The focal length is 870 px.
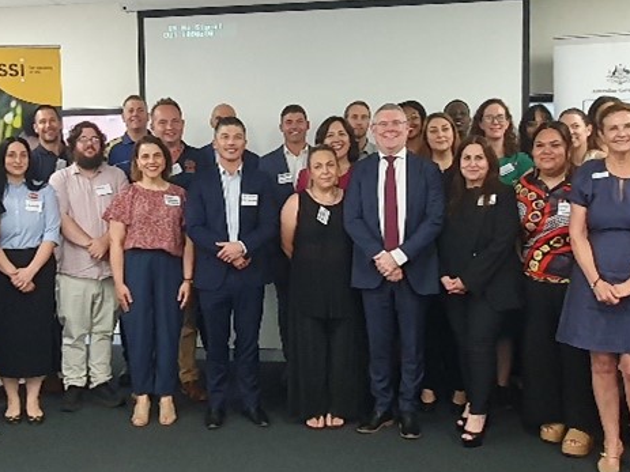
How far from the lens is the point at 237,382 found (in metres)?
4.47

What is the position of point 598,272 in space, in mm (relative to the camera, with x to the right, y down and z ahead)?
(1096, 145, 3591)

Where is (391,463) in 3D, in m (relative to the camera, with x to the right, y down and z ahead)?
(0.33, 0.99, 3.89)

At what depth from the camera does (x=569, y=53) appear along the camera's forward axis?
6241mm

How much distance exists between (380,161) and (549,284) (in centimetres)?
92

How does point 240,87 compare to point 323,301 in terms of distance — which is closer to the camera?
point 323,301

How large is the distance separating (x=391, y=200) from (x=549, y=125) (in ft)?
2.44

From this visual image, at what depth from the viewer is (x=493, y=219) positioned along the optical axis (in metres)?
4.00

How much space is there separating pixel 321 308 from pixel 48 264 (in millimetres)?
1392

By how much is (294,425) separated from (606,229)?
1766mm

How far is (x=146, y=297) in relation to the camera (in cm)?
431

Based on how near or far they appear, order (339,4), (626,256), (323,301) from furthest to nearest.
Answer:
(339,4) > (323,301) > (626,256)

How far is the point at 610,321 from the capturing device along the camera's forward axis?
11.8ft

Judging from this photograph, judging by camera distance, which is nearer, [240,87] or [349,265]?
[349,265]

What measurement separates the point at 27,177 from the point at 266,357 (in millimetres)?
2313

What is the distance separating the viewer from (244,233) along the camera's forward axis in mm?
4209

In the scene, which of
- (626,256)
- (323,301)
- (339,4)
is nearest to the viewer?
(626,256)

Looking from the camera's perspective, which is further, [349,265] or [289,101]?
[289,101]

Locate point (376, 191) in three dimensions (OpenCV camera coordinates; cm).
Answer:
(27, -21, 410)

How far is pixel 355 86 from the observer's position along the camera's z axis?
6.31m

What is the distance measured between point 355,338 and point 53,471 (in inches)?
61.1

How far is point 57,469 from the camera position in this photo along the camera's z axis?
3.71 metres

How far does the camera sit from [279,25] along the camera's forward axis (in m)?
6.29
